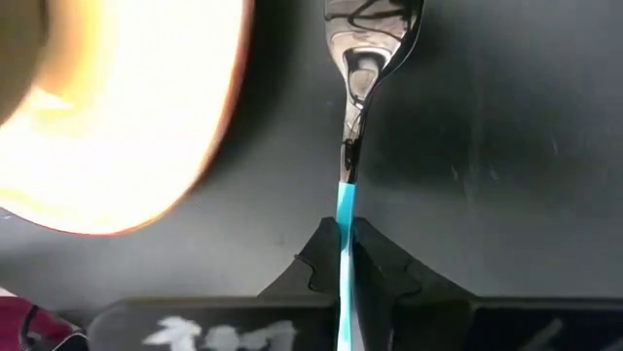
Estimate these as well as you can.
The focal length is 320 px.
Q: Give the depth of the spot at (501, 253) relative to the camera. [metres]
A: 0.122 m from the camera.
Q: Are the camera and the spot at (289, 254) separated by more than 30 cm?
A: No.
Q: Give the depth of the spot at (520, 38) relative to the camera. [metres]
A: Approximately 0.094 m.
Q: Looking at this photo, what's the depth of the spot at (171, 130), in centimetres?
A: Approximately 13.3 cm.
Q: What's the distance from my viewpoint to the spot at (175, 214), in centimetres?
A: It's roughly 17.6 cm from the lens.
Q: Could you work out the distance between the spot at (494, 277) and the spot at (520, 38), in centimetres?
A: Straight line: 8.9 cm.
